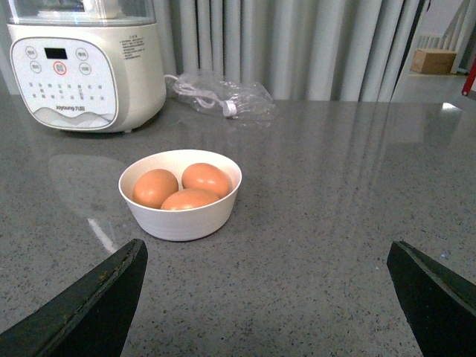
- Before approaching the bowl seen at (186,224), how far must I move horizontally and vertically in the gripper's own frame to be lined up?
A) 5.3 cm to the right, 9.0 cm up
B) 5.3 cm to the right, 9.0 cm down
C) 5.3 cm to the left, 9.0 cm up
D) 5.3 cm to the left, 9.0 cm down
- D
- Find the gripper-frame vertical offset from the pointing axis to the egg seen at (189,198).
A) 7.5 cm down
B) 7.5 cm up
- A
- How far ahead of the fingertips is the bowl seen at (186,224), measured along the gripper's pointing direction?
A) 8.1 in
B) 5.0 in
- B
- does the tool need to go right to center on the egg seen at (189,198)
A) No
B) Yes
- A
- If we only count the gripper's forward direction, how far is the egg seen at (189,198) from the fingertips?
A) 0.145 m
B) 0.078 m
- A
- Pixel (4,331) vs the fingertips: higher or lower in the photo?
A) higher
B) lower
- B
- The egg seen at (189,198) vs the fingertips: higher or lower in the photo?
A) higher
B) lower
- A
